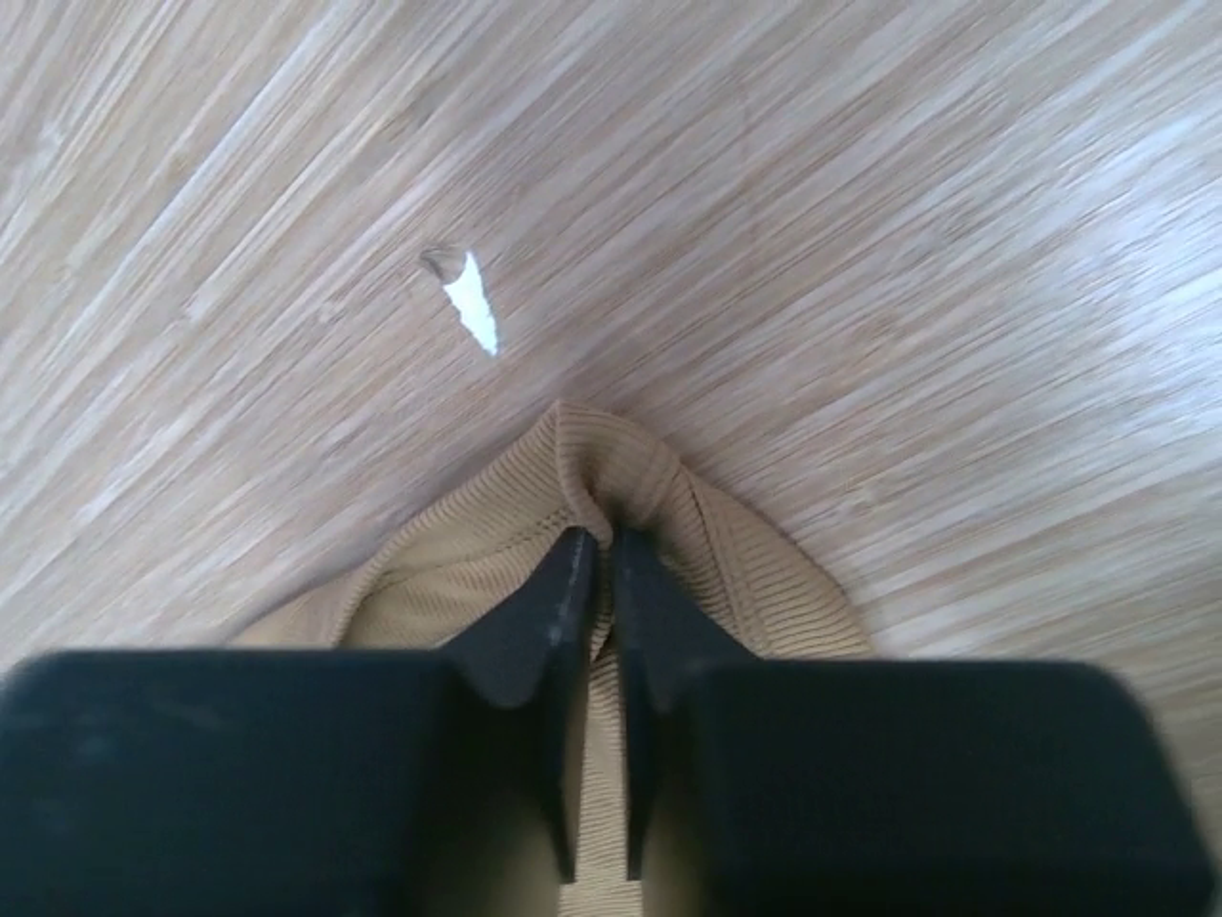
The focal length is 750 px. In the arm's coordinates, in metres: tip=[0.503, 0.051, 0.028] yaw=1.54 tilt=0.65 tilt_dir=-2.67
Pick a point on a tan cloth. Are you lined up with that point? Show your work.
Tan cloth: at (587, 469)
Spot straight below the gripper: (599, 547)
Error right in the picture ~ -0.002 m
Error up in the picture ~ 0.016 m
Picture right, in the arm's axes = (cos(yaw), sin(yaw)) = (cos(1.54), sin(1.54)) = (0.031, 1.000)
Picture up, in the arm's axes = (-sin(yaw), cos(yaw)) = (-1.000, 0.031)
Move = error right * picture right + error up * picture up = -0.002 * (0.031, 1.000) + 0.016 * (-1.000, 0.031) = (-0.016, -0.002) m
New position = tip + move = (0.503, 0.051) + (-0.016, -0.002) = (0.487, 0.049) m
Length of the move = sqrt((-0.016)**2 + (-0.002)**2) = 0.016 m
Lined up (within 0.02 m)? 0.016 < 0.02, so yes
